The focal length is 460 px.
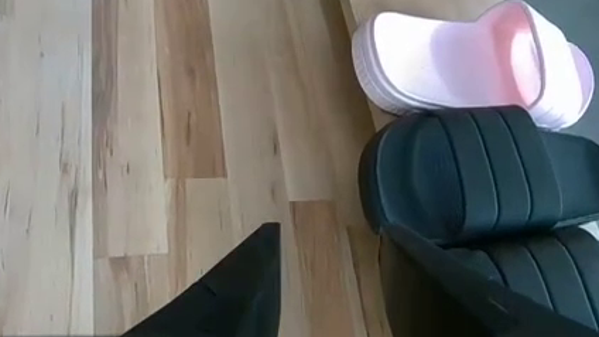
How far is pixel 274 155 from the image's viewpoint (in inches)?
13.55

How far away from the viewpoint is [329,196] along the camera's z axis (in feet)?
1.150

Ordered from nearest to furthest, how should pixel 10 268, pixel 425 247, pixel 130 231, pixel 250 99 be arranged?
pixel 425 247 → pixel 10 268 → pixel 130 231 → pixel 250 99

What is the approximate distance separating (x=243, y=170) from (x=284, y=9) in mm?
162

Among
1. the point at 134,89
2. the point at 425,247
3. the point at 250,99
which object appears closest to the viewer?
the point at 425,247

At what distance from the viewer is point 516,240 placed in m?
0.282

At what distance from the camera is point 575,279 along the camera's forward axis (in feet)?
0.878

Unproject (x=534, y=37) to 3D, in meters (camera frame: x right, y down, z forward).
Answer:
(0.181, -0.101, 0.352)

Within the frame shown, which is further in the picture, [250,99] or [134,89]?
[250,99]

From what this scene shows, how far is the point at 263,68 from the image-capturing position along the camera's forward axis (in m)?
0.369

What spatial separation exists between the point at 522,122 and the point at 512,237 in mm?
77

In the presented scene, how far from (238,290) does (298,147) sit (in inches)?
11.31

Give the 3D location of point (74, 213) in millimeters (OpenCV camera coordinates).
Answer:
(-135, 27, 272)

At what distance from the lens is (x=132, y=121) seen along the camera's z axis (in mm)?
308

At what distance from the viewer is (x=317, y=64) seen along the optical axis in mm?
394

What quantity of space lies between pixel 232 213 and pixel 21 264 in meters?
0.127

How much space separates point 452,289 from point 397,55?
0.898 feet

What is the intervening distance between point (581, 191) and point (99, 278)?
1.105ft

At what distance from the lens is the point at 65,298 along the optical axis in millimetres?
254

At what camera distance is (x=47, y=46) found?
30.2cm

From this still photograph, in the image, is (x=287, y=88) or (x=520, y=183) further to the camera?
(x=287, y=88)

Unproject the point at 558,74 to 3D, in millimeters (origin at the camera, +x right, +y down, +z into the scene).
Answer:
(202, -73, 356)

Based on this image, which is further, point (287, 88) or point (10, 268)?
point (287, 88)
